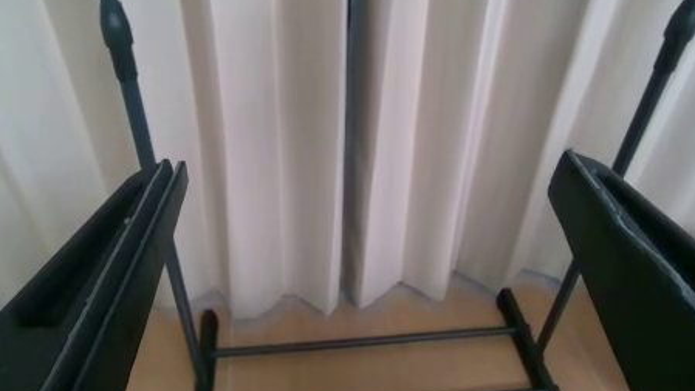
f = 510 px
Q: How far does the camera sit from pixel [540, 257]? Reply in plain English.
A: 53.1 in, roughly.
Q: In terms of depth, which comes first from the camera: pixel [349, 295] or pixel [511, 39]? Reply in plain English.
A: That would be pixel [511, 39].
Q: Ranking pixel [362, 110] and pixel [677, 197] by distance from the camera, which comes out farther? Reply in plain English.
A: Pixel [677, 197], it's more distant.
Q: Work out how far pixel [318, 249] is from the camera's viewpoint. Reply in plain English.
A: It's about 44.7 in away.
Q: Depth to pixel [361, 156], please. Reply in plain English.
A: 38.9 in.
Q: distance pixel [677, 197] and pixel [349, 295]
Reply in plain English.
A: Roughly 31.5 in in a straight line.
